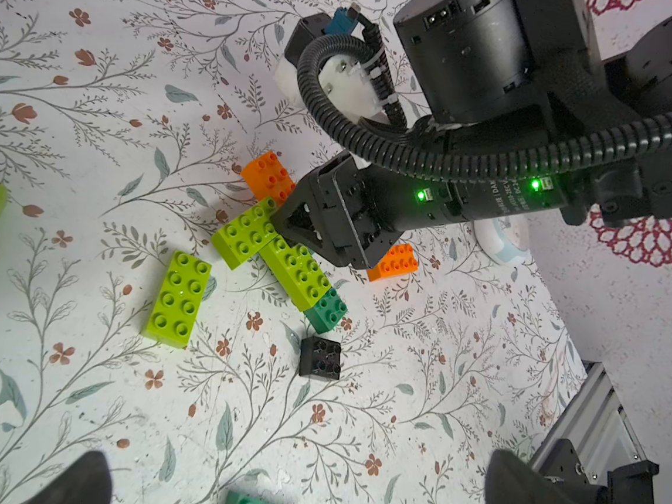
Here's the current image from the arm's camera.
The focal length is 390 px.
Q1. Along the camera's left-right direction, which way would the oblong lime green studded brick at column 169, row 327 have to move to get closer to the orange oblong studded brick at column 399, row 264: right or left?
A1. right

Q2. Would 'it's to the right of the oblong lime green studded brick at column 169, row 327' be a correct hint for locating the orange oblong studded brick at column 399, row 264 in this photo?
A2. yes

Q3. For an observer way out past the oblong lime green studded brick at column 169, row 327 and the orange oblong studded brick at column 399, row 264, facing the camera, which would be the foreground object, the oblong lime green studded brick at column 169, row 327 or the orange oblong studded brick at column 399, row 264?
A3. the orange oblong studded brick

